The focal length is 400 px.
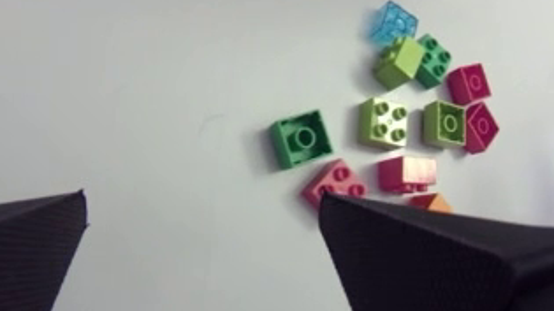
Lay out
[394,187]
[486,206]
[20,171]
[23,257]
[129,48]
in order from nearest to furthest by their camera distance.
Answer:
[23,257] → [20,171] → [129,48] → [394,187] → [486,206]

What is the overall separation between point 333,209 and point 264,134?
167 millimetres

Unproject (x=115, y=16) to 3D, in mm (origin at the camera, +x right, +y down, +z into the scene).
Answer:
(-111, -96, 249)

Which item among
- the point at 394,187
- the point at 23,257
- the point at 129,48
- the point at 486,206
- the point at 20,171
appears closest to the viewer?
the point at 23,257

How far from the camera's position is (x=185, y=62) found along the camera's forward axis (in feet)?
0.86

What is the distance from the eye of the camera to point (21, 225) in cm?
6.8

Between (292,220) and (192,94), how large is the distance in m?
0.11

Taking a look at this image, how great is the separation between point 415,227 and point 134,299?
21.1 cm

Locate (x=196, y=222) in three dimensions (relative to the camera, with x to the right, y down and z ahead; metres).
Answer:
(-0.051, 0.044, 0.250)

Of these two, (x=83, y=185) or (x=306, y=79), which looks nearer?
(x=83, y=185)

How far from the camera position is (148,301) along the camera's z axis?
9.22 inches

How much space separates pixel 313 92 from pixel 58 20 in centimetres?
19.1

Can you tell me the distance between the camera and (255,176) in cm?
26.7

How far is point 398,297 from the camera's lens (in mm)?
77

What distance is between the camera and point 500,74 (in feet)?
1.18

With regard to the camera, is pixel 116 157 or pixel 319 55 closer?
pixel 116 157

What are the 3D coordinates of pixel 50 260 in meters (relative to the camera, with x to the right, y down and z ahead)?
(-0.051, 0.027, 0.080)

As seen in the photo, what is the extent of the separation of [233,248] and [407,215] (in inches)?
7.42

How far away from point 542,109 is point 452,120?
179mm

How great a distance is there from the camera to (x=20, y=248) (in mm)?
67

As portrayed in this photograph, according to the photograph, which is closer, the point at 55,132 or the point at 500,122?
the point at 55,132

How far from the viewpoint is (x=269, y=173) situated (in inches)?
10.63

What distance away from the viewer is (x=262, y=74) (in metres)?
0.28
